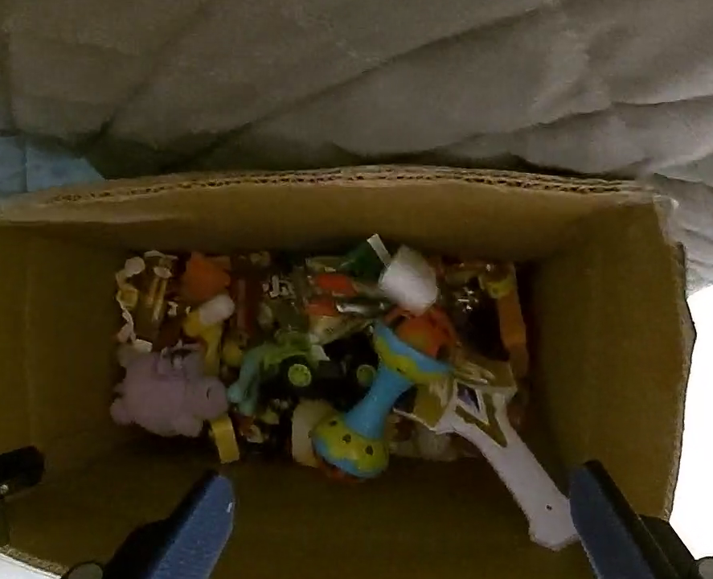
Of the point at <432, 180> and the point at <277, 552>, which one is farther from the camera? I'd go with the point at <277, 552>.
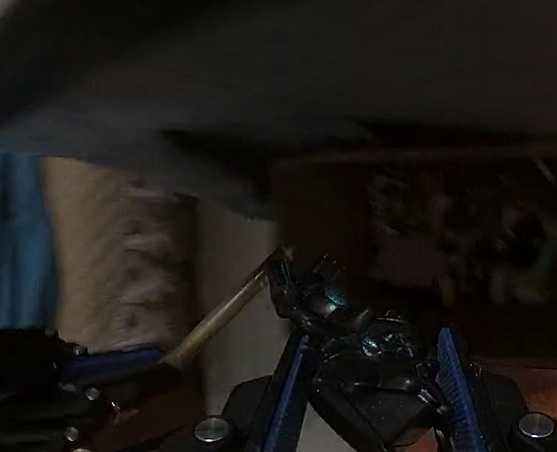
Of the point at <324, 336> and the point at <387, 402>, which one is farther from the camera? I'd go with the point at <324, 336>.
